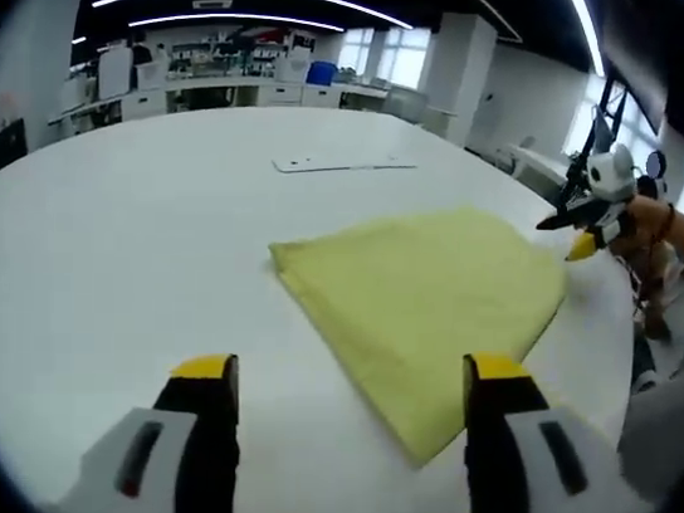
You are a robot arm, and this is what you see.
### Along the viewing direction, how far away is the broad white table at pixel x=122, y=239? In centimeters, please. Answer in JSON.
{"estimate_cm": 22}

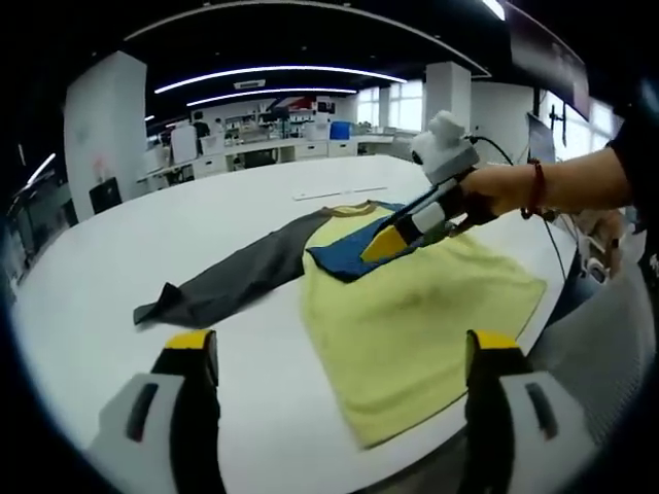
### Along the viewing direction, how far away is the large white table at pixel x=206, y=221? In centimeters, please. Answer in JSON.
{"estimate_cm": 47}

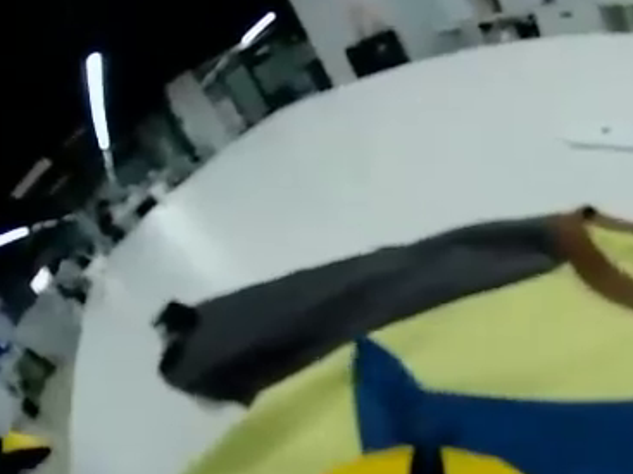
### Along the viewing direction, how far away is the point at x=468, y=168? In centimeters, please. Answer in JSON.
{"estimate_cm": 31}

